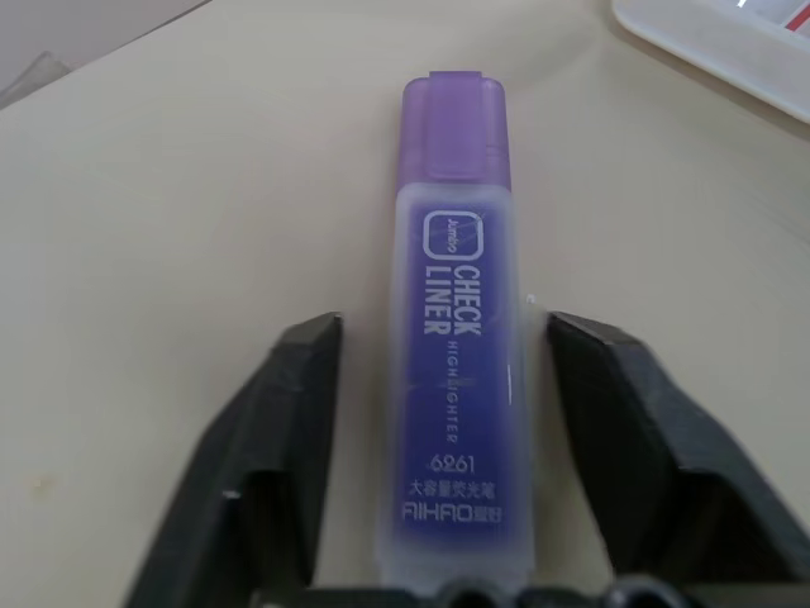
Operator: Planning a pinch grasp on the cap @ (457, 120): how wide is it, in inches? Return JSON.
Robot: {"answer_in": 1.0}
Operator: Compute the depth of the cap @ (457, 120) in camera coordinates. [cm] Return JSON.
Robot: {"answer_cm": 11.7}
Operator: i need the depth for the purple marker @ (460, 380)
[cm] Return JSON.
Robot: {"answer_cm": 8.8}
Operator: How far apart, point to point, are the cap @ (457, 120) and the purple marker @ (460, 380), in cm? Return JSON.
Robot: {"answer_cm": 6.3}
